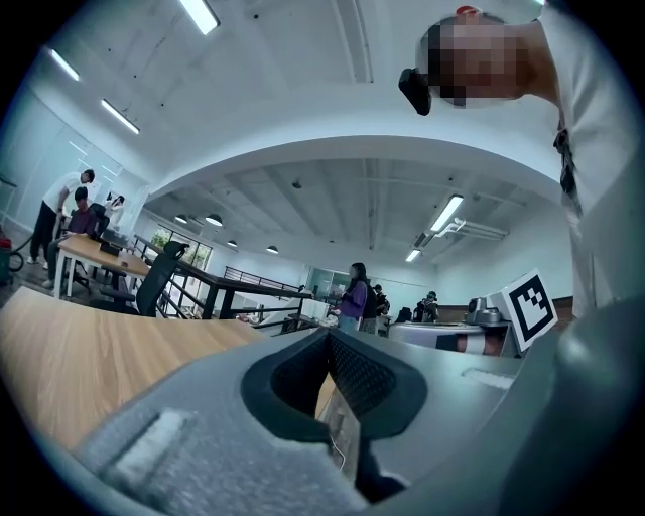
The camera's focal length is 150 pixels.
**Question:** between the spot at pixel (329, 258) and the spot at pixel (253, 154) which is further from camera
**Answer:** spot at pixel (329, 258)

**Question:** between the spot at pixel (421, 245) and the spot at pixel (353, 161) which is further from camera
**Answer:** spot at pixel (421, 245)

**Question:** between the spot at pixel (455, 176) and the spot at pixel (267, 280) which is further from camera
**Answer:** spot at pixel (267, 280)

